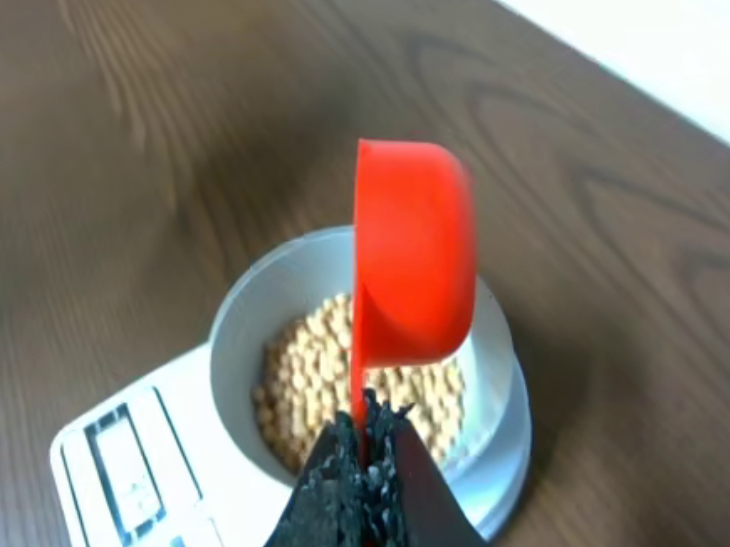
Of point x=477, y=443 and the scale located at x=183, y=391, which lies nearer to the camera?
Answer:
Point x=477, y=443 sits closer.
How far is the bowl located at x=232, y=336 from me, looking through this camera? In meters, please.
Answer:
Its depth is about 0.230 meters.
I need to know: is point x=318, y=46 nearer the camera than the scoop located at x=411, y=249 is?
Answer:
no
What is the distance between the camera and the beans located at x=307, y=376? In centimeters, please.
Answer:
That's 24.4 centimeters.
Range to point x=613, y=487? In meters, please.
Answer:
Around 0.260 meters.
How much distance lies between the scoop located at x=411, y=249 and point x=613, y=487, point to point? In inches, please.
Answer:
Approximately 8.6 inches.
